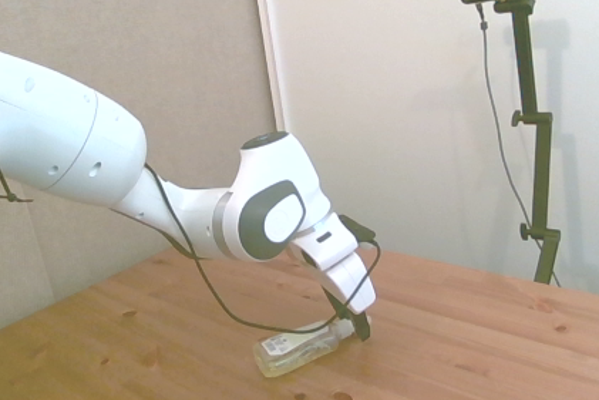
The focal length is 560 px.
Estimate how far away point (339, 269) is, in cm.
73.7
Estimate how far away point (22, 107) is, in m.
0.474
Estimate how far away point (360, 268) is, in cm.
74.2
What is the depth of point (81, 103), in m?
0.514
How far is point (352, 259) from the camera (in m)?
0.744
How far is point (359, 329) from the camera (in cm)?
82.8
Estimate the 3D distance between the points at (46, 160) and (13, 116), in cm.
4.7
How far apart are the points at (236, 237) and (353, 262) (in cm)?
16.6
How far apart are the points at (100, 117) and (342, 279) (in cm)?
37.2
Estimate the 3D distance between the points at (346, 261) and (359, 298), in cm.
5.1
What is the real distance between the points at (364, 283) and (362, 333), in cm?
13.0
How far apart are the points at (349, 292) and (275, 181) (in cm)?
17.6
